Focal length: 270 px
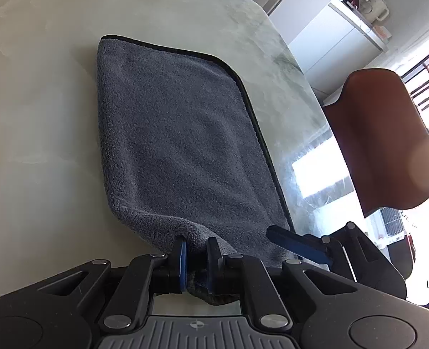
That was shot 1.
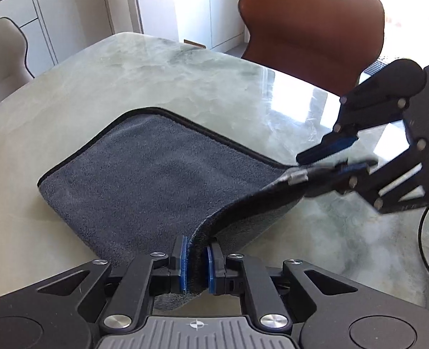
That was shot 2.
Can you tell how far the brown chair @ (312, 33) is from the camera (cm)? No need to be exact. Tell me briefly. 69 centimeters, roughly.
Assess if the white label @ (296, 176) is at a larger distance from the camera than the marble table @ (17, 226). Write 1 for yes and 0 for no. 0
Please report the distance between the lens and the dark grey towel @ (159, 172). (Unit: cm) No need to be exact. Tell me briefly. It's 28 centimeters away.
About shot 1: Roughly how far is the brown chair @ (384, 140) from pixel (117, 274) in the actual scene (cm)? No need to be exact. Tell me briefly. Roughly 85 centimeters.
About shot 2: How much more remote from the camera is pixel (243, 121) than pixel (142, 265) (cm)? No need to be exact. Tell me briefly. The gap is 26 centimeters.
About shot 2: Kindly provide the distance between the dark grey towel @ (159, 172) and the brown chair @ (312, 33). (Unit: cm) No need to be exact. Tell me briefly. They're about 68 centimeters apart.
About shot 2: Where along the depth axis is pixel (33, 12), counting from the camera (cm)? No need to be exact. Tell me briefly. I'd estimate 86 centimeters.
